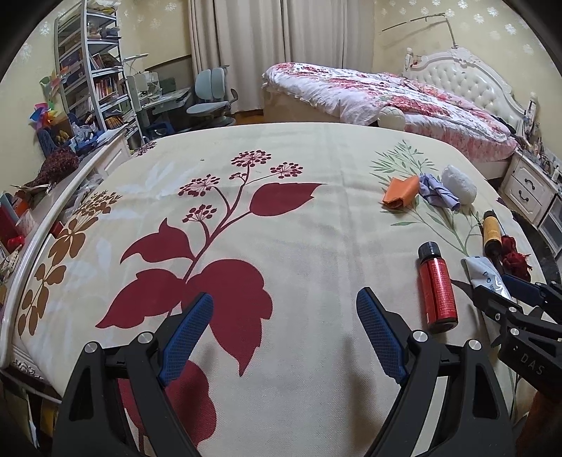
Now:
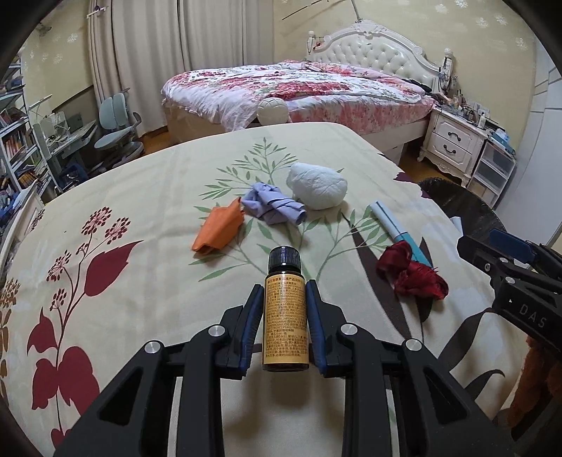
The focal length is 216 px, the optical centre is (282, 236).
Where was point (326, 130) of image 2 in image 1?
[446, 148]
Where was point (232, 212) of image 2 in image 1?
[415, 184]
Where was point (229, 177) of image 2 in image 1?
[389, 161]
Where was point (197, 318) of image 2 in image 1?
[395, 250]
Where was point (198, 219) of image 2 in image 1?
[378, 182]
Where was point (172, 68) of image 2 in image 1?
[273, 56]
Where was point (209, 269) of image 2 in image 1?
[397, 219]
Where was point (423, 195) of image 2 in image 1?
[513, 218]
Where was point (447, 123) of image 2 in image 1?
[525, 169]
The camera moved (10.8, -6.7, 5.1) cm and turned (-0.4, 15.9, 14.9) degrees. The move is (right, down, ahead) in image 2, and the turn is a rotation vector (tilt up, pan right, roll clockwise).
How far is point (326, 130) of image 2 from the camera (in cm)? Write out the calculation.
In image 1: (446, 148)
Lens distortion: too large to triangulate
Depth: about 36.3 cm
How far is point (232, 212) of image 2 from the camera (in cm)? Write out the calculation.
In image 1: (415, 184)
Lens distortion: too large to triangulate
Depth: about 17.5 cm
